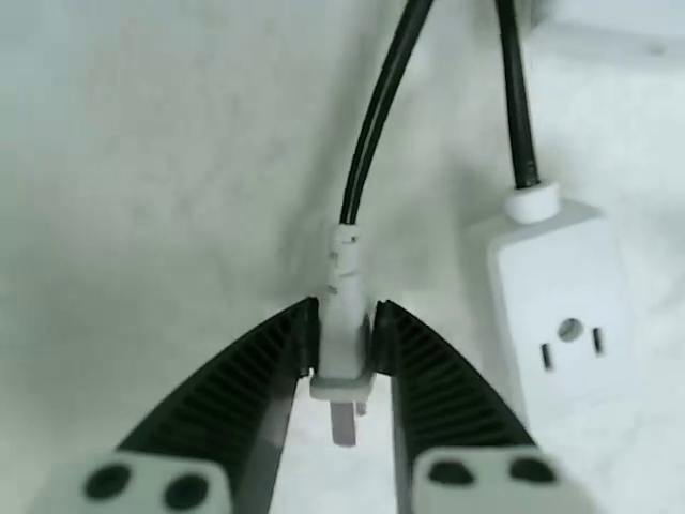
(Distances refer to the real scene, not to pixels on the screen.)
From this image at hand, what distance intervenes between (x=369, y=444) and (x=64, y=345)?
0.088 metres

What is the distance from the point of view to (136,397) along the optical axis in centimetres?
13.4

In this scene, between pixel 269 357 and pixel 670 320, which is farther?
pixel 670 320

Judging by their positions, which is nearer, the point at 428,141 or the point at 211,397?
the point at 211,397

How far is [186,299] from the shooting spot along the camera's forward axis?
126 mm

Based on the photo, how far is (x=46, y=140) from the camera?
11.6 cm

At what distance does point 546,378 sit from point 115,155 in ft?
0.375

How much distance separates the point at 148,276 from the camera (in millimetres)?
125

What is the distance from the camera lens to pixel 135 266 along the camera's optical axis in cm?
12.4

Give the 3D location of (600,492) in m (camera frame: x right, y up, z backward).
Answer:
(0.074, -0.070, -0.145)

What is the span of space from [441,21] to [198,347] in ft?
0.332

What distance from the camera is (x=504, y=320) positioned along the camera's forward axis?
4.30 inches

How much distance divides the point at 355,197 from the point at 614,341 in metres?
0.067

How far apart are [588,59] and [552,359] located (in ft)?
0.229

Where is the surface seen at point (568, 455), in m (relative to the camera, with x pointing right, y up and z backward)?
(0.063, -0.058, -0.141)

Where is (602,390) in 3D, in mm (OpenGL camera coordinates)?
(58, -31, -113)

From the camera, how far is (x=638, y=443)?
140mm

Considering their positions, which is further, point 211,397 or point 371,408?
point 371,408

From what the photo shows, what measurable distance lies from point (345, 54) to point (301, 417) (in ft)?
0.315

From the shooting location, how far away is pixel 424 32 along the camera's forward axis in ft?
0.364

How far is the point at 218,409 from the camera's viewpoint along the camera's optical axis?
0.092 metres
